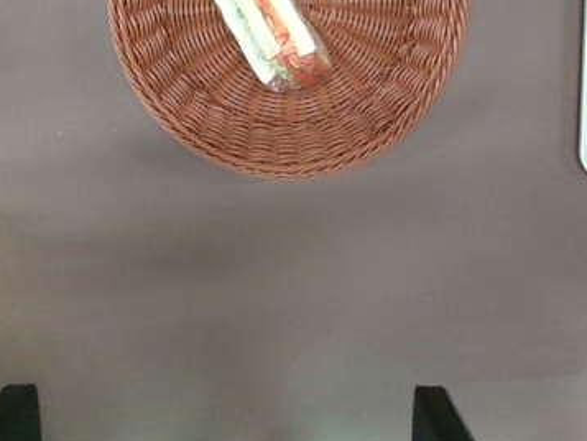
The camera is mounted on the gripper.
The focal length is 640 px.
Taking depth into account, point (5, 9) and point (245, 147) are 251 mm apart.
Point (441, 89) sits 536 mm from the camera.
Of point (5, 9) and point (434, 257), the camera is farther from point (434, 257).
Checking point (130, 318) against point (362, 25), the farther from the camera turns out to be point (130, 318).
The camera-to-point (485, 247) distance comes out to 651 mm.
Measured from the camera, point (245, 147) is 573 mm away.
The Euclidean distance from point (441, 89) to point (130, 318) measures 394 mm.
